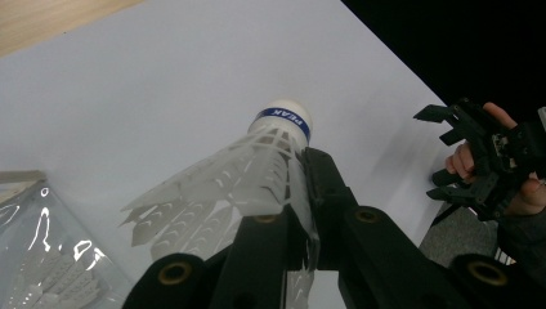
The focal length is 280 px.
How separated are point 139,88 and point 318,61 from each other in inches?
10.24

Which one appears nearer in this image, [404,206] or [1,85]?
[1,85]

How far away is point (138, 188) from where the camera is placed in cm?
29.5

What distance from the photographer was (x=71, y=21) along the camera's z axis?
347 mm

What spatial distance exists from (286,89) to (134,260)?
0.280 meters

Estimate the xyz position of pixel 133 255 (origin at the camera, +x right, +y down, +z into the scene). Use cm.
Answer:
(-13.8, 10.0, 27.4)

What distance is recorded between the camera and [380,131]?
1.400 ft

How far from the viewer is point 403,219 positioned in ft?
1.279

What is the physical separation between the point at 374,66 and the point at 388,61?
0.036 m

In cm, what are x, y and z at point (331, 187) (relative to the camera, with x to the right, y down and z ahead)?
(1.8, 1.0, 8.4)

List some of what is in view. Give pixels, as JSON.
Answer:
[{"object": "white shuttlecock", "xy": [258, 174]}]

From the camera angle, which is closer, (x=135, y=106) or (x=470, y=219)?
(x=135, y=106)

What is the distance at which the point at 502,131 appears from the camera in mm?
327

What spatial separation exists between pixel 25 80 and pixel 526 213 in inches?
23.65

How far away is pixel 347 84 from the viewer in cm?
43.6

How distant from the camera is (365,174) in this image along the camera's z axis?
1.289 ft

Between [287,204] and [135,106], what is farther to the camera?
[135,106]

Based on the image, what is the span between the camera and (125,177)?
29.5 cm
